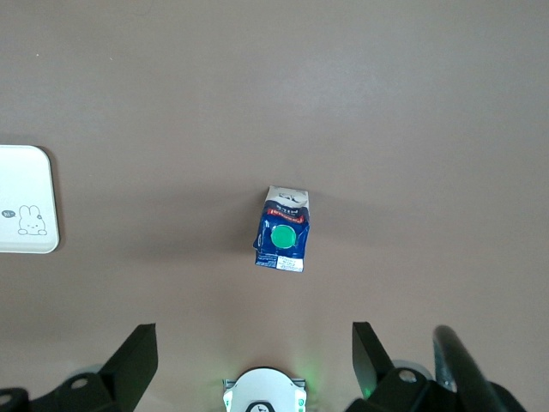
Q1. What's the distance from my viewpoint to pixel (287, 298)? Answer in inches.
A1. 27.5 in

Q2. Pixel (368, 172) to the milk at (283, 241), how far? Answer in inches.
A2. 10.4 in

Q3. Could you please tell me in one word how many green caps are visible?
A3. One

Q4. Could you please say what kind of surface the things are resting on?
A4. A plain, smooth greyish-beige surface

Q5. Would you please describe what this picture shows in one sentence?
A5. A small dark blue and white carton with a green cap lies on a plain surface, with part of a white rounded item bearing a rabbit drawing at the left and black and white gripper parts along the bottom edge.

